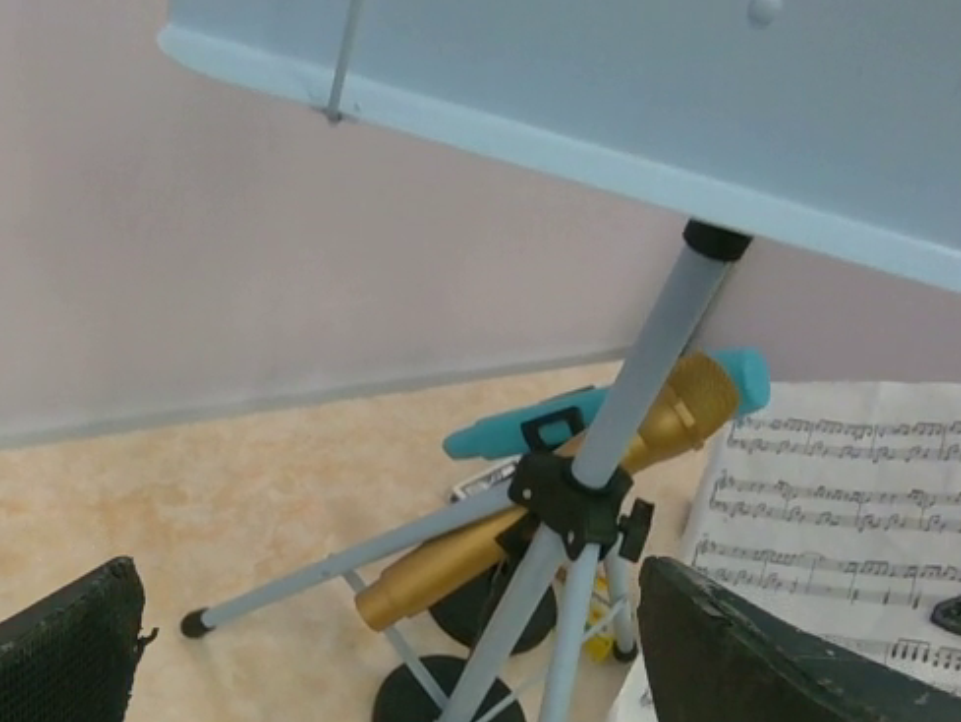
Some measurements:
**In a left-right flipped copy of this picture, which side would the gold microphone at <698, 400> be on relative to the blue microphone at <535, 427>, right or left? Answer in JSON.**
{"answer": "left"}

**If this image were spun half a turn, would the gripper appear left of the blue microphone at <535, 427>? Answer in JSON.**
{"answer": "no"}

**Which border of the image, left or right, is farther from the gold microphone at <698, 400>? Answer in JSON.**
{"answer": "left"}

